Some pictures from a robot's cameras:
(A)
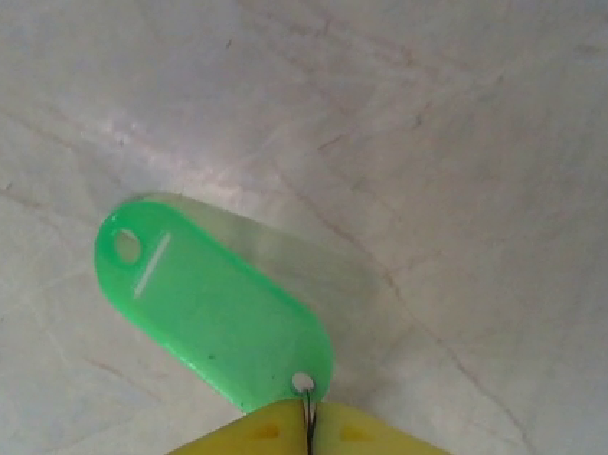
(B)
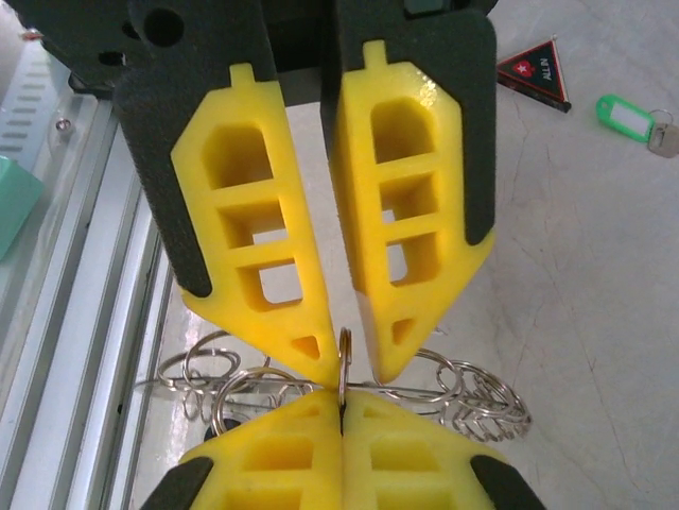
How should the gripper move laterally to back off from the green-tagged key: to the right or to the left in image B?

Left.

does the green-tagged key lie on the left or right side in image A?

Left.

